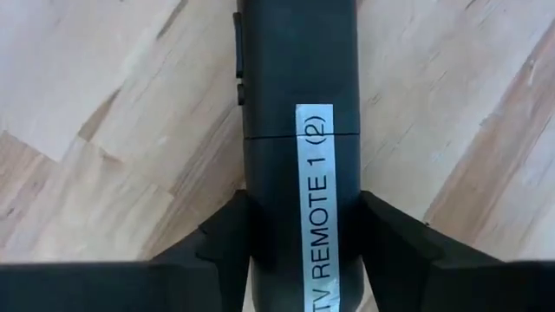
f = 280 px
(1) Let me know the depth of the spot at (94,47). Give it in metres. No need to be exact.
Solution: 0.11 m
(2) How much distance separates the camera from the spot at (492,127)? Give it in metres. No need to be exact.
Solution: 0.12 m
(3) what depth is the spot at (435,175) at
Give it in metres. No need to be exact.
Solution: 0.12 m
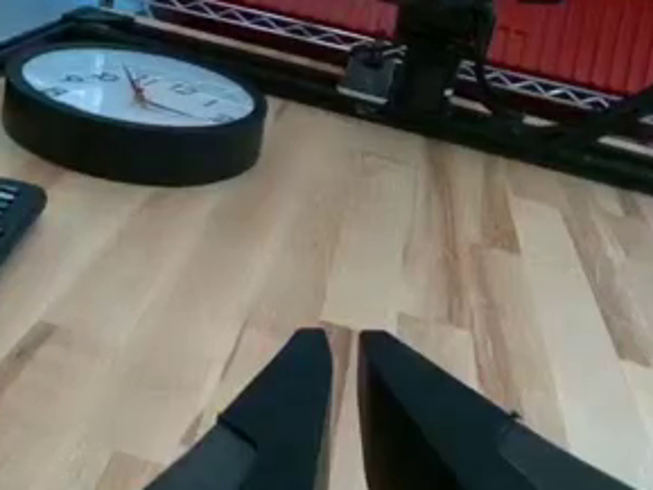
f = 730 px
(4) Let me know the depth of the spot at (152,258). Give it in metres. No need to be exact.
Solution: 0.43 m
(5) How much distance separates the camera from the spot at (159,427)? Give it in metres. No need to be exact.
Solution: 0.32 m
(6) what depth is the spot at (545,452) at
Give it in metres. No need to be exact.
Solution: 0.07 m
